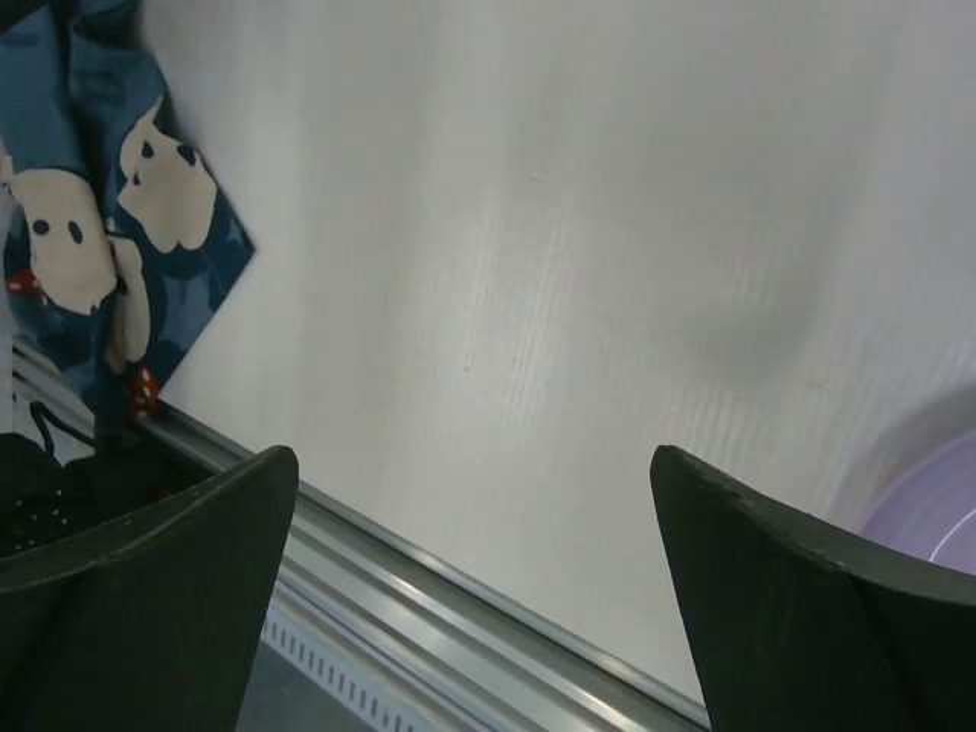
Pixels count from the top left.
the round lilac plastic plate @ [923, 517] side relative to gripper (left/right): Right
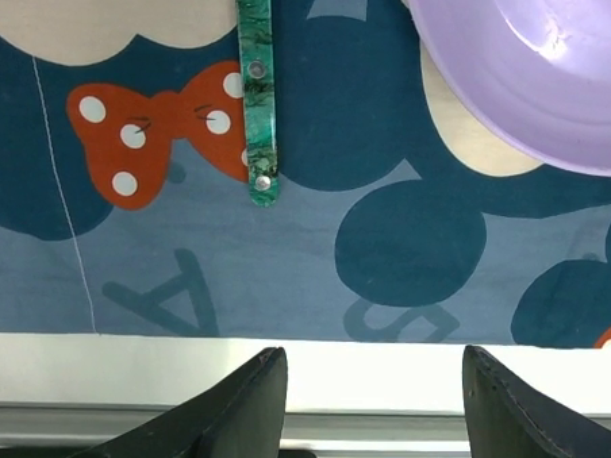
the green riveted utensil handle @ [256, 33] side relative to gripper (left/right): Left
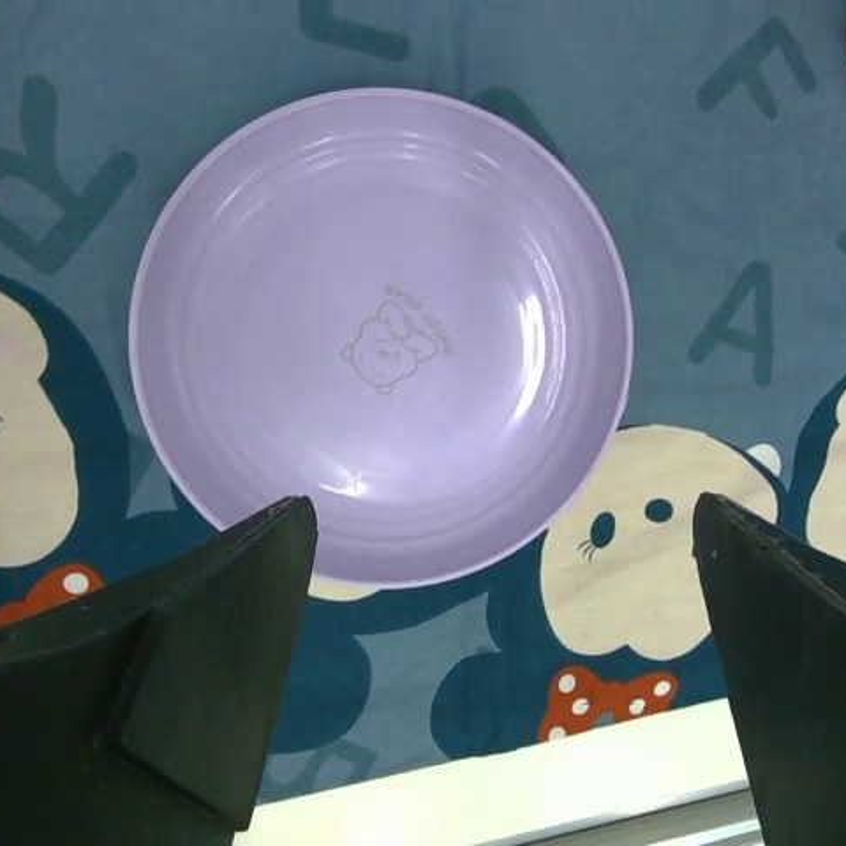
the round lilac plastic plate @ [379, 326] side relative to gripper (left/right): Left
